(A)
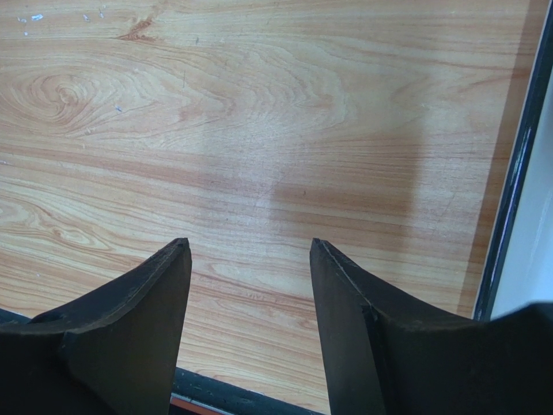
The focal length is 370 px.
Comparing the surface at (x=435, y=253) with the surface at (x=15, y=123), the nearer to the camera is the surface at (x=435, y=253).
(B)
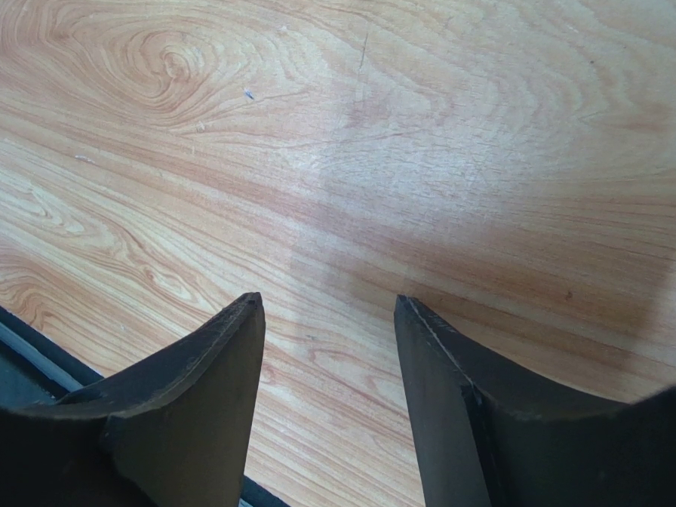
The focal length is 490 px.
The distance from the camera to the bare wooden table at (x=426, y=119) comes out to 13.6 cm.
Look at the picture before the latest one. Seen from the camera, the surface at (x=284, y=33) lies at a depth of 17.8 cm.
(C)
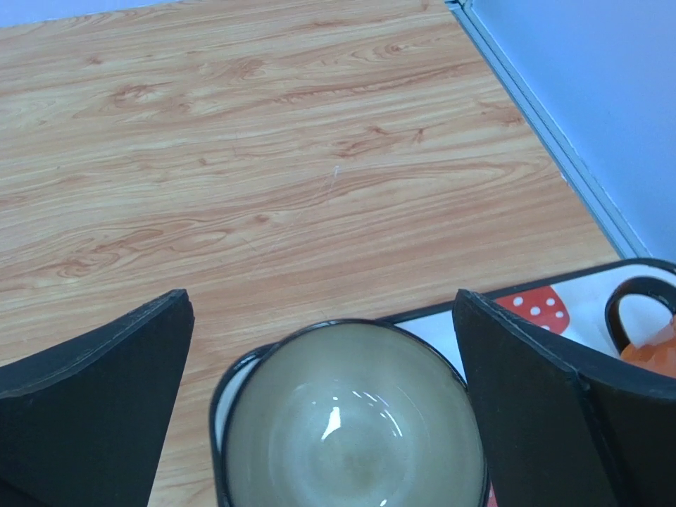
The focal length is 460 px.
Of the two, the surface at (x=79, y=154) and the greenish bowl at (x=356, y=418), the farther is the surface at (x=79, y=154).
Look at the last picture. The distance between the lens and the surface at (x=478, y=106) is 44.2 cm.
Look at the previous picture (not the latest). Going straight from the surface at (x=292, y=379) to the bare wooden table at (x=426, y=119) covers 10.8 cm.
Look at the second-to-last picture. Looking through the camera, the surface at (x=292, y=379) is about 18.6 cm away.
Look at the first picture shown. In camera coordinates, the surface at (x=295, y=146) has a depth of 18.7 cm.
